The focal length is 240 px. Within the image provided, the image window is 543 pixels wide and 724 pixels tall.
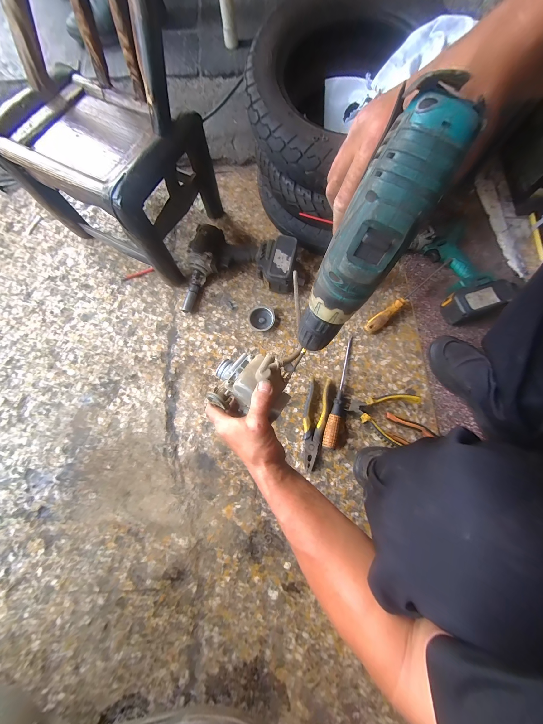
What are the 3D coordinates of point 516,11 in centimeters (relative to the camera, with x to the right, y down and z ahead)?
(13.5, -19.4, 13.3)

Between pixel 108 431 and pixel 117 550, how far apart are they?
23.3 cm

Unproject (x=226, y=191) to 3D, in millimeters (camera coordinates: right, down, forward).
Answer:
(-122, -460, 648)

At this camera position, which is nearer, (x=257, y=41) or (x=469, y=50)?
(x=469, y=50)

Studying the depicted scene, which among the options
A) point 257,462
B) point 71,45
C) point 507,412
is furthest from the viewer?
point 71,45

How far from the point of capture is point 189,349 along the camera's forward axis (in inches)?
22.25

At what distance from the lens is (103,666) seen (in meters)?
0.434

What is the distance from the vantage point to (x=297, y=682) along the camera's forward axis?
16.63 inches

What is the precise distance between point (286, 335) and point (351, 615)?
45.5 centimetres

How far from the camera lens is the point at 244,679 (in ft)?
1.396

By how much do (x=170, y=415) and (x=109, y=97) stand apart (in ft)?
2.087

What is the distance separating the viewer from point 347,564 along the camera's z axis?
0.788ft

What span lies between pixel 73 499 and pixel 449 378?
81.7 cm

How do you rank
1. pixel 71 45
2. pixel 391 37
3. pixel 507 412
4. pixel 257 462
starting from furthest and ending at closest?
pixel 71 45 → pixel 391 37 → pixel 507 412 → pixel 257 462

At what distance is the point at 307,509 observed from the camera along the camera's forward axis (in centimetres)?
27.0

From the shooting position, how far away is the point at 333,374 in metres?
0.541

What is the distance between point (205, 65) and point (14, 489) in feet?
3.619

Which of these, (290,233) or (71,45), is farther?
(71,45)

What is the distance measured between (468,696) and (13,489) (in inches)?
29.72

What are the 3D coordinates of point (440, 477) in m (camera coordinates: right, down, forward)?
(0.112, 0.076, 0.159)

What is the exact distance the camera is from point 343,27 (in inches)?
17.83

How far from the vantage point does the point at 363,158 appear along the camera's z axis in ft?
0.552

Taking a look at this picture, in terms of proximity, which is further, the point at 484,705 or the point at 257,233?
the point at 257,233
